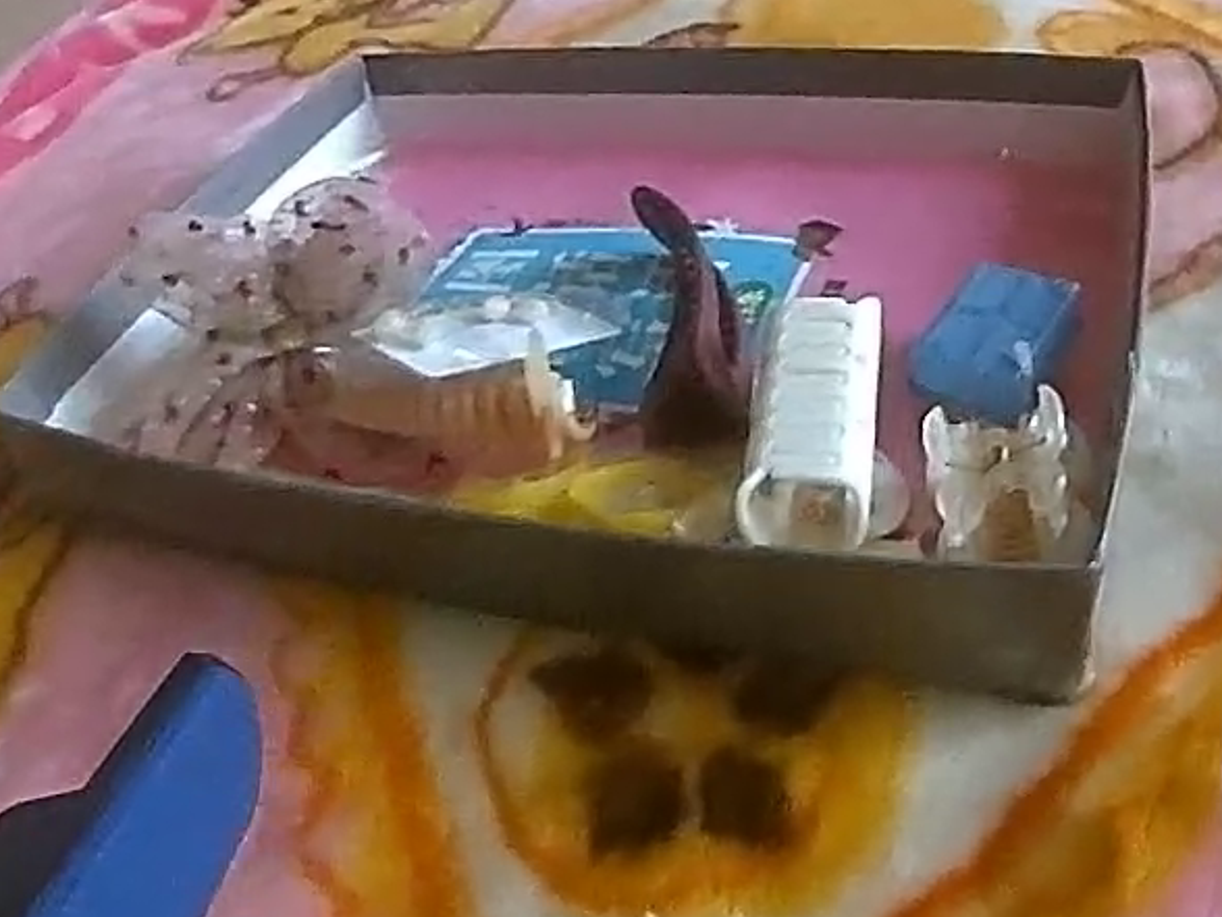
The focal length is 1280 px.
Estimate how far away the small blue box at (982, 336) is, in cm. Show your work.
Actual size: about 3.3 cm
Edge pixels: (934, 317), (1057, 368)
Apparent size = sqrt((1057 - 934)^2 + (368 - 317)^2) = 133 px
Distance = focal length * actual size / apparent size = 1280 * 3.3 / 133 = 31.8 cm
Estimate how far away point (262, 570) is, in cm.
31.3
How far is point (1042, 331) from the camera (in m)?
0.31
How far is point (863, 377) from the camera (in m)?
0.29
